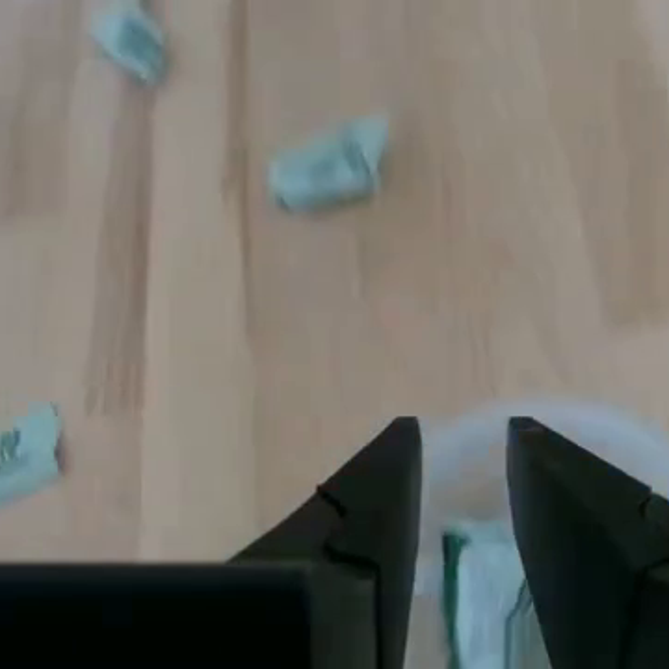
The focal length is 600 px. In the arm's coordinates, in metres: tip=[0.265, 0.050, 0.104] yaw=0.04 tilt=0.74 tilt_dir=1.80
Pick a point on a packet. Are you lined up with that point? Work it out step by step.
Packet: at (484, 577)
Spot straight below the gripper: (488, 500)
Offset right in the image: about -0.002 m
Offset up in the image: about -0.025 m
Image right, in the arm's axes = (cos(yaw), sin(yaw)) = (cos(0.04), sin(0.04)) = (0.999, 0.040)
Image up, in the arm's axes = (-sin(yaw), cos(yaw)) = (-0.040, 0.999)
Move = offset right * image right + offset up * image up = -0.002 * (0.999, 0.040) + (-0.025) * (-0.040, 0.999) = (-0.001, -0.025) m
New position = tip + move = (0.265, 0.050) + (-0.001, -0.025) = (0.264, 0.025) m
Length of the move = sqrt((-0.001)^2 + (-0.025)^2) = 0.025 m
Lined up (within 0.02 m)? 0.025 >= 0.02, so no
